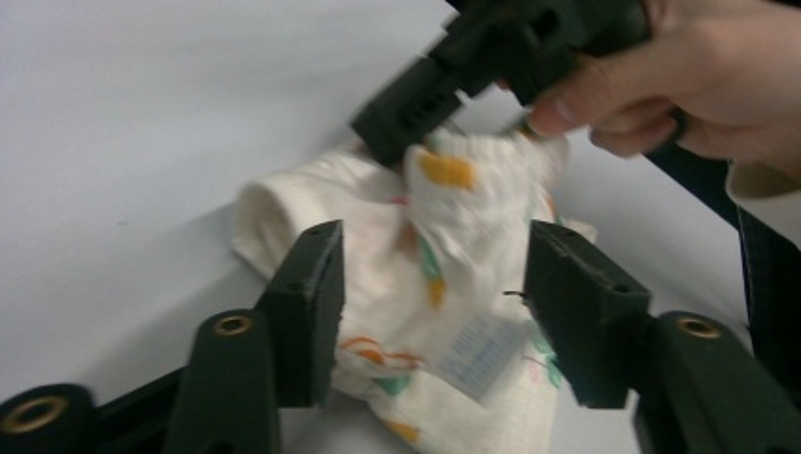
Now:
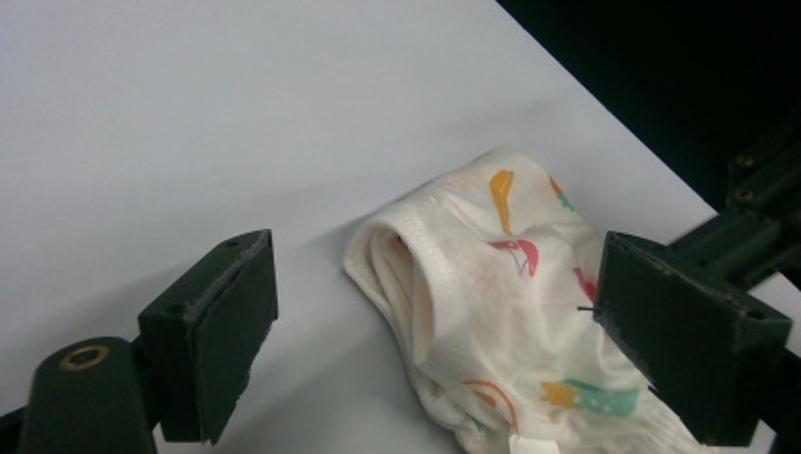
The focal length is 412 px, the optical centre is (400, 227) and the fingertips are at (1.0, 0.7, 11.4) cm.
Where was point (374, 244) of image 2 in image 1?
[263, 218]
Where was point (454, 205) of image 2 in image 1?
[346, 168]
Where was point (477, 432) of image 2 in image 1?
[385, 396]
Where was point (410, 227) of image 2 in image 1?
[287, 182]
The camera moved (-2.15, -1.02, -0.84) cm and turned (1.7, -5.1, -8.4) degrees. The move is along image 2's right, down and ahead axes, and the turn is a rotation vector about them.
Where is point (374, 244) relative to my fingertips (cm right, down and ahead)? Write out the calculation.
Same point in image 1: (263, 218)
Lens distortion: small
With the camera's turn undone = (263, 218) rotated by (-1.7, 5.1, 8.4) degrees = (304, 213)
Parallax in x = 304 - 374 = -70 px
Pixels from centre = 304 - 400 = -96 px
Depth = (focal length * move right - pixels from centre * move ahead) / parallax = (412 * (-2.15) - (-96) * (-0.84)) / (-70) = (-885.8 - 80.64) / (-70) = -966.44 / (-70) = 13.8 cm
Right of the camera = (x - centre x) * depth / focal length = (374 - 400) * 13.8 / 412 = -0.9 cm
Down from the camera = (y - centre y) * depth / focal length = (244 - 227) * 13.8 / 412 = 0.6 cm
Offset = (right, down, depth) - fingertips = (-0.9, 0.6, 13.8) - (1.0, 0.7, 11.4) = (-1.9, -0.1, 2.4) cm
Would closing now pinch that exact spot? no
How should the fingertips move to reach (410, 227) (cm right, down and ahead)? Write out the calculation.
Same point in image 1: (287, 182)
Lens distortion: small
With the camera's turn undone = (287, 182) rotated by (-1.7, 5.1, 8.4) degrees = (332, 182)
Parallax in x = 332 - 410 = -78 px
Pixels from centre = 332 - 400 = -68 px
Depth = (focal length * move right - pixels from centre * move ahead) / parallax = (412 * (-2.15) - (-68) * (-0.84)) / (-78) = (-885.8 - 57.12) / (-78) = -942.92 / (-78) = 12.1 cm
Right of the camera = (x - centre x) * depth / focal length = (410 - 400) * 12.1 / 412 = 0.3 cm
Down from the camera = (y - centre y) * depth / focal length = (227 - 227) * 12.1 / 412 = 0.0 cm
Offset = (right, down, depth) - fingertips = (0.3, 0.0, 12.1) - (1.0, 0.7, 11.4) = (-0.7, -0.7, 0.7) cm
Would closing now pinch that exact spot? maybe
